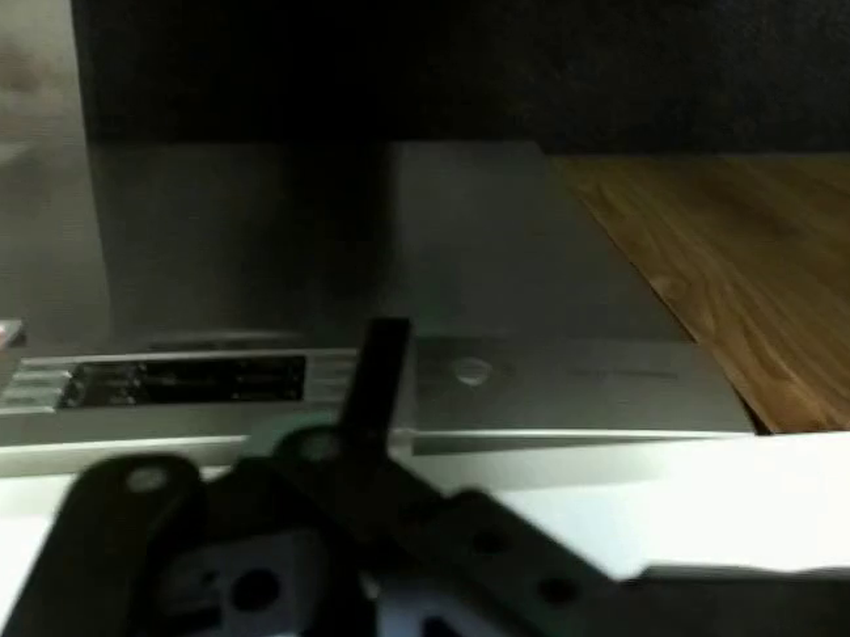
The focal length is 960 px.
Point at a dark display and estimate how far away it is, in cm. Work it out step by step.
Location: (252, 378)
Edge pixels: (68, 386), (303, 377)
Span in pixels = √((303 − 68)² + (386 − 377)²) = 235 px
True span ≈ 12.0 cm
Depth = focal length × true span ÷ span in pixels = 960 × 12.0 ÷ 235 = 49.0 cm
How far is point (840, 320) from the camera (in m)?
0.662
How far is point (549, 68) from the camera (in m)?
1.126
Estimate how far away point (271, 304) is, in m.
0.618
